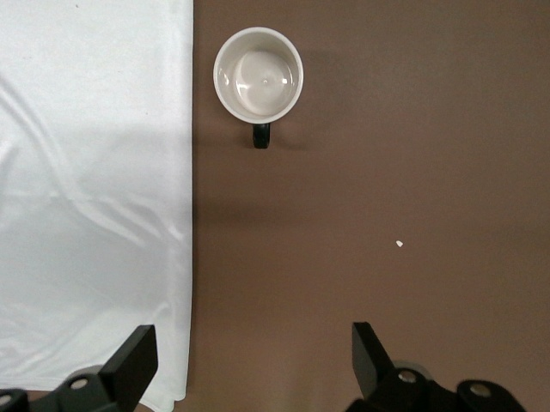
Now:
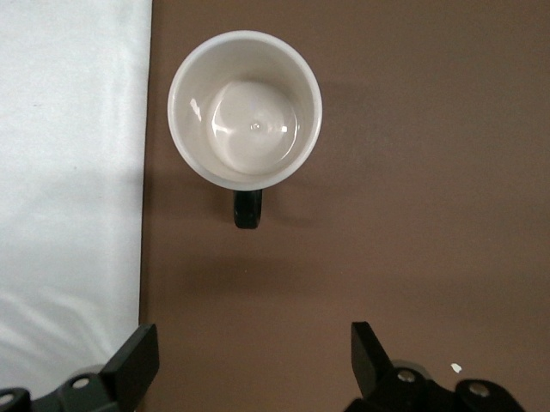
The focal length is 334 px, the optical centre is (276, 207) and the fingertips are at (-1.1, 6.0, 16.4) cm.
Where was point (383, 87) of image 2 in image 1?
[351, 53]
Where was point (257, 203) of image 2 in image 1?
[267, 133]
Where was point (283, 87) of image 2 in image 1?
[281, 54]
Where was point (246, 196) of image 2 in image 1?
[259, 128]
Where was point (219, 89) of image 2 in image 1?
[240, 58]
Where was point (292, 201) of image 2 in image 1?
[290, 133]
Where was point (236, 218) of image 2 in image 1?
[254, 141]
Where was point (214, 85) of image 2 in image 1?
[237, 56]
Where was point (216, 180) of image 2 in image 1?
[241, 117]
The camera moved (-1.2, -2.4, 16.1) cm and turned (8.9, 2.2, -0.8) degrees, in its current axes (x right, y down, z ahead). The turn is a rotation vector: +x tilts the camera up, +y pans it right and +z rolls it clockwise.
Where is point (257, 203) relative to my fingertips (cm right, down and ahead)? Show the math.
In image 1: (267, 133)
Lens distortion: small, but the point shifts too little to triangulate reliably
Estimated depth ≈ 24.4 cm
Right of the camera = (x - centre x) * depth / focal length = (257 - 276) * 24.4 / 334 = -1.4 cm
Down from the camera = (y - centre y) * depth / focal length = (203 - 207) * 24.4 / 334 = -0.3 cm
Offset = (right, down, depth) - fingertips = (-1.4, -0.3, 24.4) - (-1.1, 6.0, 16.4) = (-0.3, -6.3, 8.0) cm
Is that point where the fingertips would close? no
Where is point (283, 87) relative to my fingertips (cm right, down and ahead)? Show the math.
In image 1: (281, 54)
Lens distortion: small
With the camera's turn undone = (281, 54) rotated by (-8.9, -2.2, 0.8) degrees = (270, 113)
Disparity in y = 113 - 87 = 26 px
Pixels from centre = 113 - 207 = -94 px
Depth = (focal length * move down - pixels from centre * move ahead) / disparity = (334 * (-2.4) - (-94) * 16.1) / 26 = (-801.6 - (-1513.4)) / 26 = 711.8 / 26 = 27.4 cm
Right of the camera = (x - centre x) * depth / focal length = (283 - 276) * 27.4 / 334 = 0.6 cm
Down from the camera = (y - centre y) * depth / focal length = (87 - 207) * 27.4 / 334 = -9.8 cm
Offset = (right, down, depth) - fingertips = (0.6, -9.8, 27.4) - (-1.1, 6.0, 16.4) = (1.7, -15.8, 11.0) cm
Is that point where the fingertips would close? no
